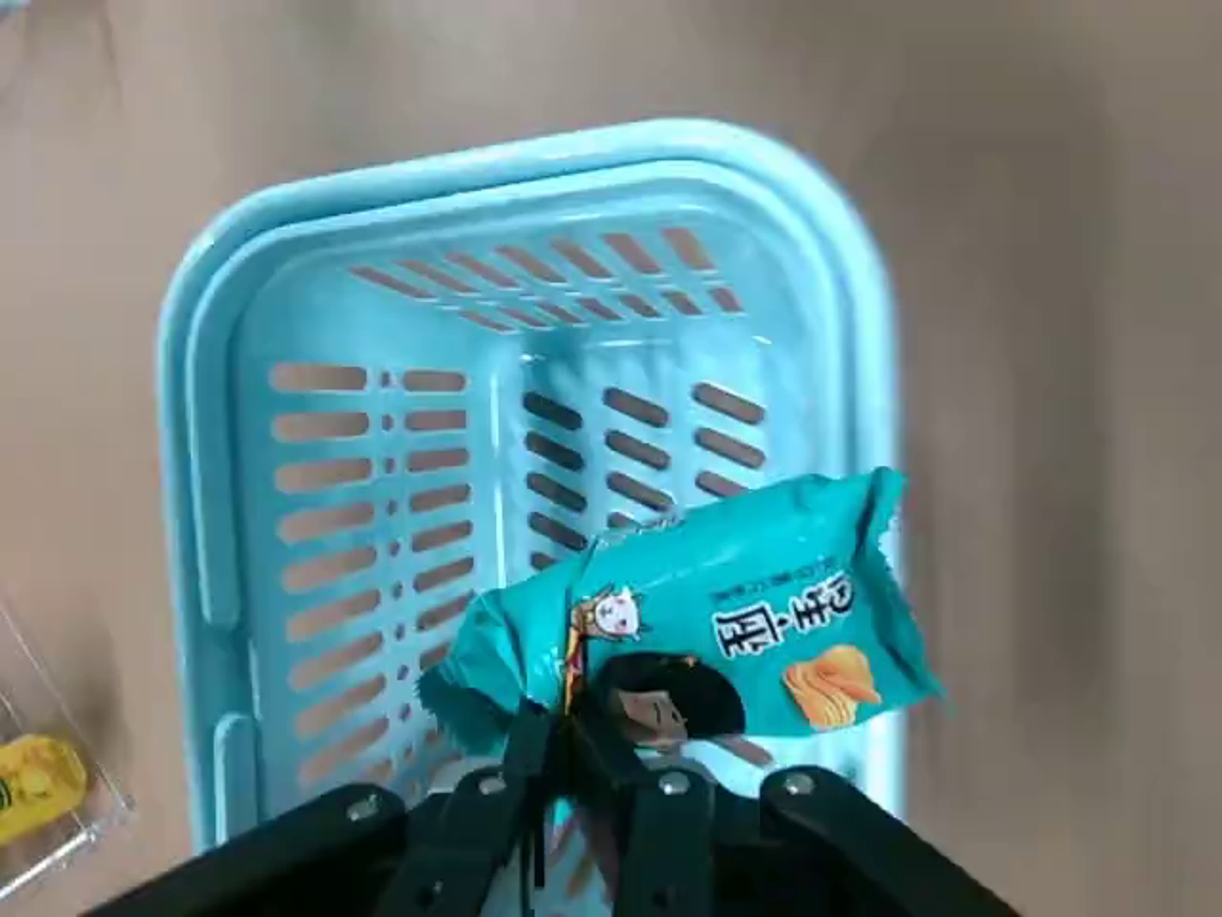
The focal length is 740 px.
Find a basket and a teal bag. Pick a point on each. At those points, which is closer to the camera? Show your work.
Basket: pixel (443, 367), depth ~ 36.4 cm
Teal bag: pixel (749, 616), depth ~ 13.4 cm
Compare the depths: 13.4 < 36.4
Closer to the camera: teal bag
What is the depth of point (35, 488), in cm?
53.5
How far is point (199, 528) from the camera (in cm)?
25.0
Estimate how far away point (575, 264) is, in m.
0.263
